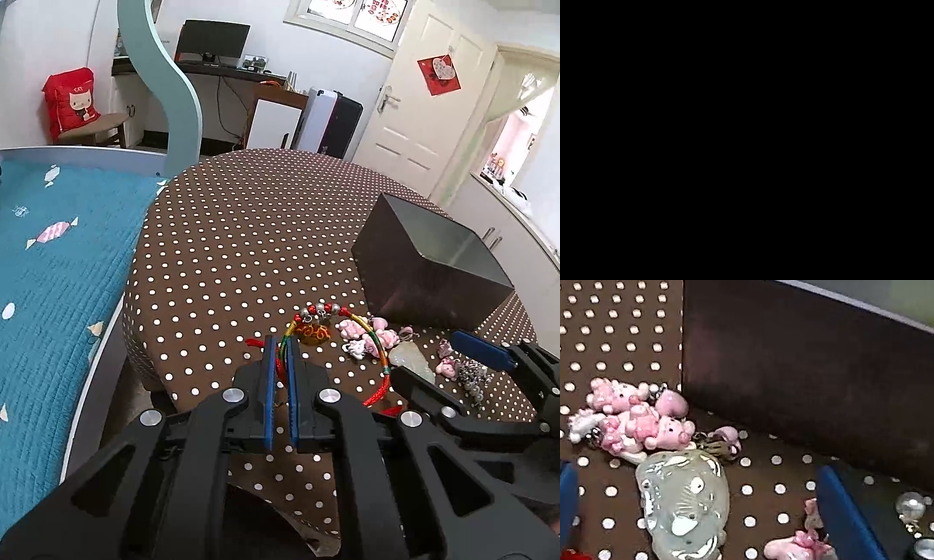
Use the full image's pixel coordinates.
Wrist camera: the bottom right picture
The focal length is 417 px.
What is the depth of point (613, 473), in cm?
14.3
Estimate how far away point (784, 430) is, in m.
0.153
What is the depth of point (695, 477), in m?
0.133
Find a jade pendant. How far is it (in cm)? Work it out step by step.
Pixel: (684, 507)
Edges: (644, 517), (729, 500)
Apparent size = √((729 - 644)² + (517 - 500)²) = 87 px
Real size ≈ 2.8 cm
Depth = focal length · real size / apparent size = 417 · 2.8 / 87 = 13.4 cm
